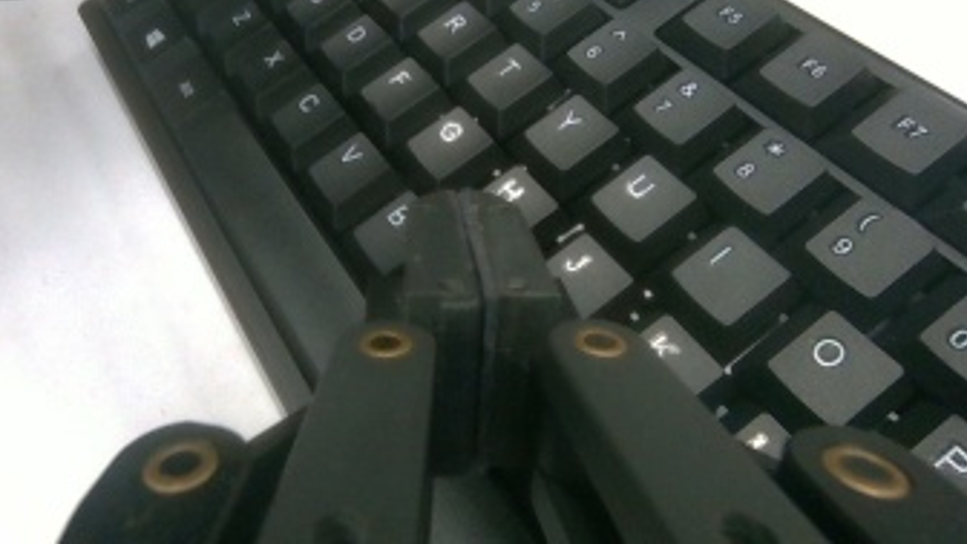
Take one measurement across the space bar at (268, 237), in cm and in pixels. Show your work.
Physical size ~ 1.7 cm
Opposite edges: (236, 258), (306, 213)
Size in pixels = sqrt((306 - 236)**2 + (258 - 213)**2) = 83 px
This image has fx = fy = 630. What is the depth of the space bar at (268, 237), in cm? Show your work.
Distance = focal length * physical size / size in pixels = 630 * 1.7 / 83 = 12.9 cm
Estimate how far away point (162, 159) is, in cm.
15.0
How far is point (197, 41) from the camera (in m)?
0.17
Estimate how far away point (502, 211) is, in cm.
9.2
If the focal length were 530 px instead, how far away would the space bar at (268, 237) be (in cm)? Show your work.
Distance = focal length * physical size / size in pixels = 530 * 1.7 / 83 = 10.9 cm
